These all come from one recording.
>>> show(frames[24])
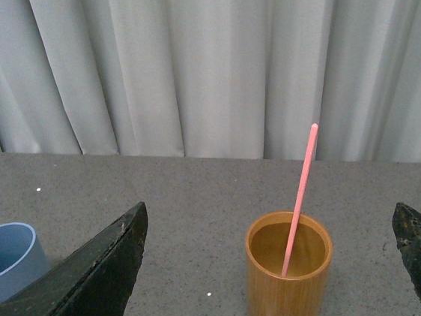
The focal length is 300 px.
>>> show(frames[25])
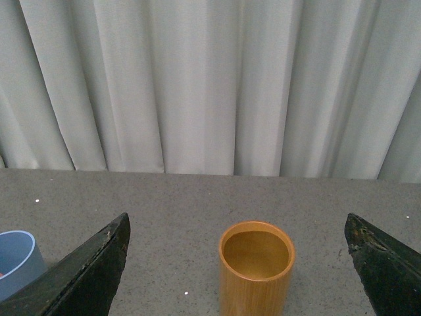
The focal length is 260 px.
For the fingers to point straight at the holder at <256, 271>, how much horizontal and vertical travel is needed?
5.1 cm right; 22.7 cm down
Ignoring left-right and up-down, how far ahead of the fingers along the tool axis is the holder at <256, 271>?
14.8 cm
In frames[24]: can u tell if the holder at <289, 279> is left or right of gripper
right
